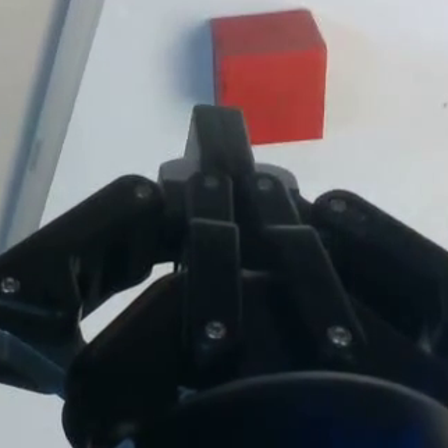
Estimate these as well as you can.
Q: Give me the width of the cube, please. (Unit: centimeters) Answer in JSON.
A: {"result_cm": 5.1}
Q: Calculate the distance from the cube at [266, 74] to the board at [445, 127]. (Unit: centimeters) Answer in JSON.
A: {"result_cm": 14.0}
